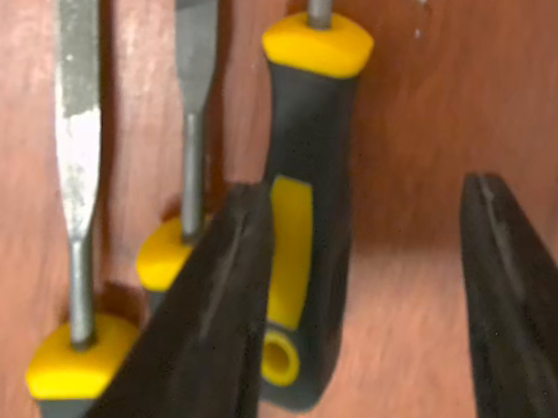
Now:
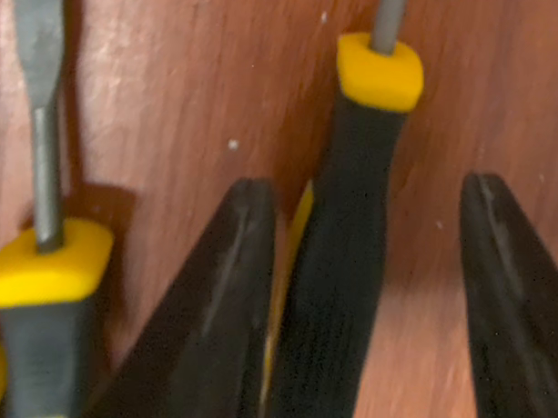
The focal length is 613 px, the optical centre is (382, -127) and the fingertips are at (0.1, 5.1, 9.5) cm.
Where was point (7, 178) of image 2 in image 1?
[133, 172]
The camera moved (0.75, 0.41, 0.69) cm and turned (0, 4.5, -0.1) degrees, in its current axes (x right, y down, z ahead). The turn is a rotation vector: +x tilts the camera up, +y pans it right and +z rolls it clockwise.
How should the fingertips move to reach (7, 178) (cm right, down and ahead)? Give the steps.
Same point in image 1: (133, 172)
Lens distortion: small
Without the rotation = (133, 172) rotated by (0, -4.5, 0.1) degrees = (74, 182)
Parallax in x = 74 - 7 = 67 px
Pixels from centre = 74 - 382 = -308 px
Depth = (focal length * move right - pixels from centre * move ahead) / parallax = (613 * 0.75 - (-308) * 0.69) / 67 = (459.75 - (-212.52)) / 67 = 672.27 / 67 = 10.0 cm
Right of the camera: about -6.1 cm
Down from the camera: about 4.7 cm
Offset = (right, down, depth) - fingertips = (-6.1, 4.7, 10.0) - (0.1, 5.1, 9.5) = (-6.2, -0.4, 0.5) cm
Between the fingers? no
